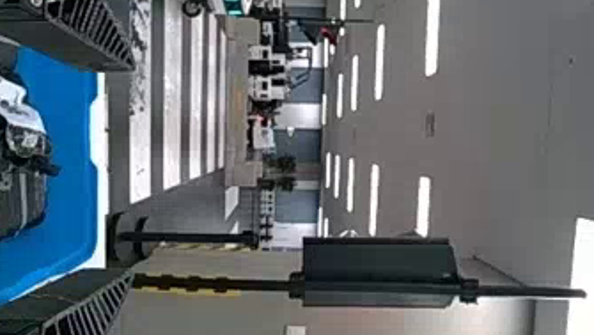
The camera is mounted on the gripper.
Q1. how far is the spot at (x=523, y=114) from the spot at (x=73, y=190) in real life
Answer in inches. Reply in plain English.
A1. In the real scene, the spot at (x=73, y=190) and the spot at (x=523, y=114) are separated by 119.6 in, point to point.

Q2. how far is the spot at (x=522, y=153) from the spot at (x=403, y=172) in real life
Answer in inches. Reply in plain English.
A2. In the real scene, the spot at (x=403, y=172) and the spot at (x=522, y=153) are separated by 100.8 in, point to point.

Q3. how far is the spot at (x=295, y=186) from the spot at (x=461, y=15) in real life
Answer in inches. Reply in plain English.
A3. In the real scene, the spot at (x=461, y=15) and the spot at (x=295, y=186) are separated by 308.7 in, point to point.

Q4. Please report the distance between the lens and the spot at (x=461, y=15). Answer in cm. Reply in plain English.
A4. Relative to the camera, the spot at (x=461, y=15) sits at a depth of 382.8 cm.

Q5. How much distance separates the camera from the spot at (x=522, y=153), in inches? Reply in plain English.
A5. Measured from the camera, the spot at (x=522, y=153) is 110.4 in away.

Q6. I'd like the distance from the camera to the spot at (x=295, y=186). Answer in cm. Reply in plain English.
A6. The spot at (x=295, y=186) lies at roughly 1121.1 cm from the camera.

